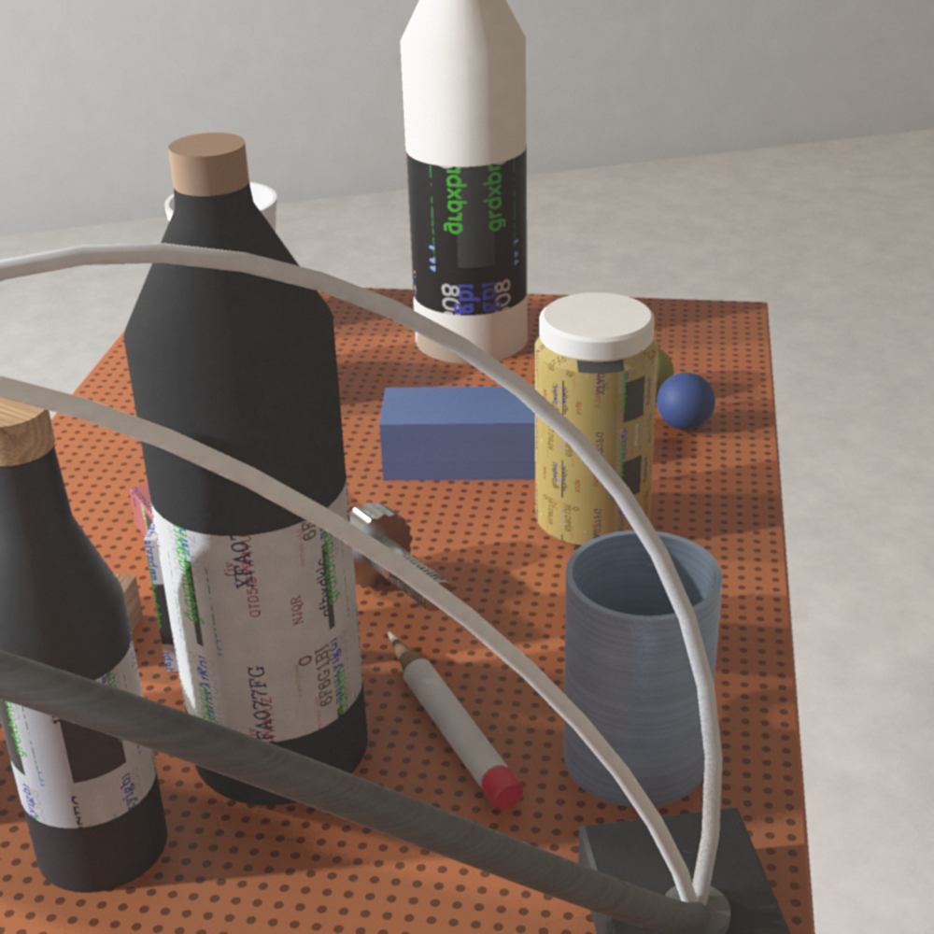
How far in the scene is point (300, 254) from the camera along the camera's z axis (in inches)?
123.92

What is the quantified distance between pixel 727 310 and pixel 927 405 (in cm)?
145.1

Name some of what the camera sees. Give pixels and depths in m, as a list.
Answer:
- mug (637,664): 0.630 m
- marker (459,728): 0.702 m

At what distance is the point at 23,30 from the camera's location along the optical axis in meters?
3.090

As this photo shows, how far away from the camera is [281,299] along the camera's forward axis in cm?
57.2

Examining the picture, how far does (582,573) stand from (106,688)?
315mm

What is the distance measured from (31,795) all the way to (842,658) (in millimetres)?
1451

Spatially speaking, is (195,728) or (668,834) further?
(668,834)

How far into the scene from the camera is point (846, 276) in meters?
2.961

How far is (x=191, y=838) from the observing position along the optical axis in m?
0.664

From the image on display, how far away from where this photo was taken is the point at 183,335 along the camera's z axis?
1.848ft

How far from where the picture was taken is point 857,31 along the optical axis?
3.590 m

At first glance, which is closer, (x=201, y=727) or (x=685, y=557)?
(x=201, y=727)

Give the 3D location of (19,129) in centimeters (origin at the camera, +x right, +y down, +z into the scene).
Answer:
(-100.5, -75.8, 318.9)

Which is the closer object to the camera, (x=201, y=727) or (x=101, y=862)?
(x=201, y=727)

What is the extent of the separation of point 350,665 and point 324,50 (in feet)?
9.257

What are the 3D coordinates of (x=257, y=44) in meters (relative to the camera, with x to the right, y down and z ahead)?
(-0.477, -0.961, 3.230)

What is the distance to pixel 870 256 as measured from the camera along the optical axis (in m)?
3.051
